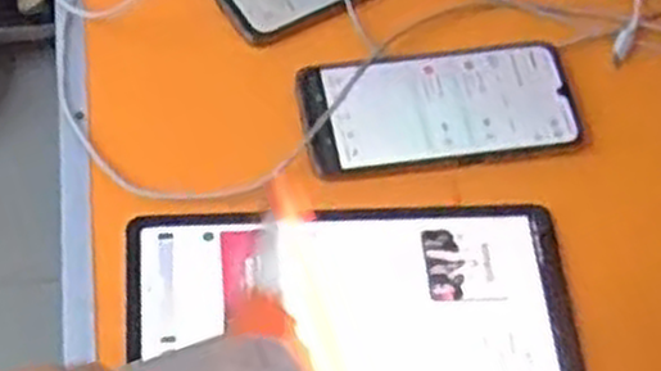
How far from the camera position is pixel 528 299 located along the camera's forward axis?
0.597 metres

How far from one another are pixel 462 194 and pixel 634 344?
0.129m

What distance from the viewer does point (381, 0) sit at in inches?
27.12

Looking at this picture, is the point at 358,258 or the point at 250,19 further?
the point at 250,19

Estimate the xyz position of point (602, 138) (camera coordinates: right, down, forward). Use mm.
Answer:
(167, -29, 650)

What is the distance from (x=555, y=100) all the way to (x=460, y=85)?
59 mm

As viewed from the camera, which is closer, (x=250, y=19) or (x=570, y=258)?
(x=570, y=258)

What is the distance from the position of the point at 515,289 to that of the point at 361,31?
19.8cm

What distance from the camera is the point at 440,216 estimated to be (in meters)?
0.612

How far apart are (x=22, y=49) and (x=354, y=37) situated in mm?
1035

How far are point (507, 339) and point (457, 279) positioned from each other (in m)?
0.045

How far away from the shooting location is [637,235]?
0.626m

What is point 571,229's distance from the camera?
623mm

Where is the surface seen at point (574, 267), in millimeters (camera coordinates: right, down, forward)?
(142, 49, 612)

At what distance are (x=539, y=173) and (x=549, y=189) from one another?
11 mm

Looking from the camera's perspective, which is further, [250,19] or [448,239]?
[250,19]

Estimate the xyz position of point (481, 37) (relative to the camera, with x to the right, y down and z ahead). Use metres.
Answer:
(0.097, -0.095, 0.679)

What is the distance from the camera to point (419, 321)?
0.583 metres

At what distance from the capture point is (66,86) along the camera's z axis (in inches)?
25.26

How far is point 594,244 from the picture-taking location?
0.620 meters

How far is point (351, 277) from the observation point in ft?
1.957
